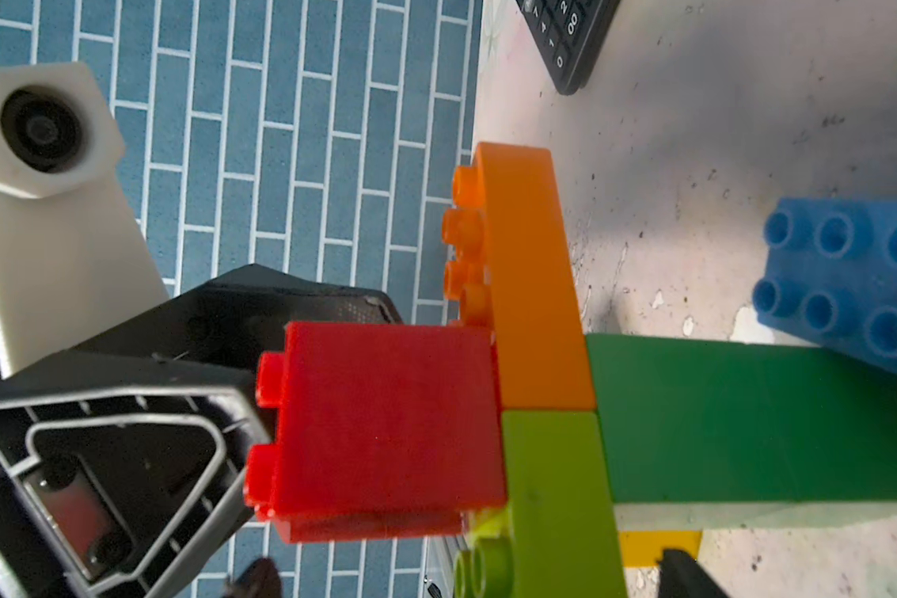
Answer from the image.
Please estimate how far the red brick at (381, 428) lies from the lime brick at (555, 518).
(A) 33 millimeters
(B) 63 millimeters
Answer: A
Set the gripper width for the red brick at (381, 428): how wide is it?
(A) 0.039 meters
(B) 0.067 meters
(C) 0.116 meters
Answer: A
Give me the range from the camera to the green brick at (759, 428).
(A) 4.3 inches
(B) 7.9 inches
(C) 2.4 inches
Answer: A
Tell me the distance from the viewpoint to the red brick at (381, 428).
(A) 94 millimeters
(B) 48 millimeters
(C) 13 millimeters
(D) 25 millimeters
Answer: A
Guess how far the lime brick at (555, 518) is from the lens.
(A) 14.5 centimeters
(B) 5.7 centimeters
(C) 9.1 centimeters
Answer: C
